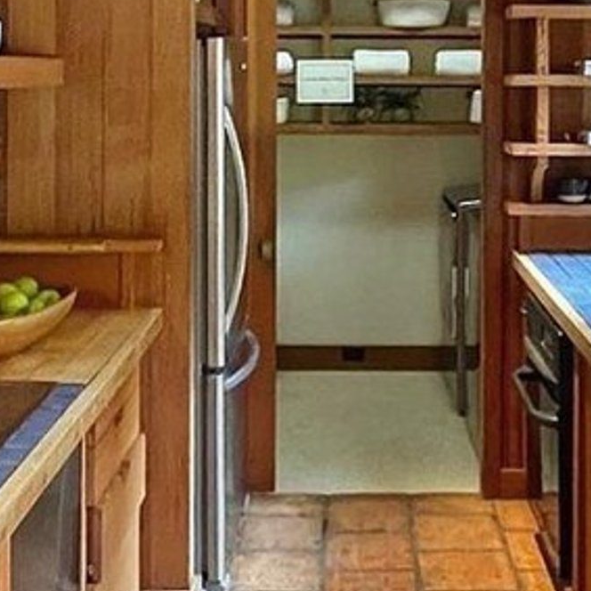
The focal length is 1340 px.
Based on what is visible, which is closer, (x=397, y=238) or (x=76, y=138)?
(x=76, y=138)

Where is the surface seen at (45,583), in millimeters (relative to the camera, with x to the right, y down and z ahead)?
(-455, 523, 2529)

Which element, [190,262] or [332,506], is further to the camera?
[332,506]

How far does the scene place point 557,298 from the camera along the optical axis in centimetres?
359

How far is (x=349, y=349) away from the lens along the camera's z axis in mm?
7038

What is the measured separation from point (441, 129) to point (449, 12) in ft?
1.95

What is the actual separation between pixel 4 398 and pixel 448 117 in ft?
14.8

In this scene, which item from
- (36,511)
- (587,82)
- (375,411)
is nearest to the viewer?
(36,511)

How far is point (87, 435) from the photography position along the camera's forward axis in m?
2.88

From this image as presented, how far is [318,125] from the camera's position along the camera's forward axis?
6794 millimetres

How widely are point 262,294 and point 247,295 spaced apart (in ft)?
0.24

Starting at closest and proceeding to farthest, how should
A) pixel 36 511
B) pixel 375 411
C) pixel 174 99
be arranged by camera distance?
1. pixel 36 511
2. pixel 174 99
3. pixel 375 411

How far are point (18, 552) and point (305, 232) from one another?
472 centimetres

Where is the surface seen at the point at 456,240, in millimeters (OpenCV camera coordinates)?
(776, -265, 6469)

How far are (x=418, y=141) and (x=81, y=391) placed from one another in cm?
431

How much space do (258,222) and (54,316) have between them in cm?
173

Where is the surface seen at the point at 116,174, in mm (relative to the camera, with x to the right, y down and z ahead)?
(-489, -333, 3678)

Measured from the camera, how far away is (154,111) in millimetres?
3639

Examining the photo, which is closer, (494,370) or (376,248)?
(494,370)

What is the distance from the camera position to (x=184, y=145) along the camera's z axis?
12.0 feet

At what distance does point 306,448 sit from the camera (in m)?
5.62

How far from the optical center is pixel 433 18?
21.6ft

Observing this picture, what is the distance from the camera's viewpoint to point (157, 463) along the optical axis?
3763 mm
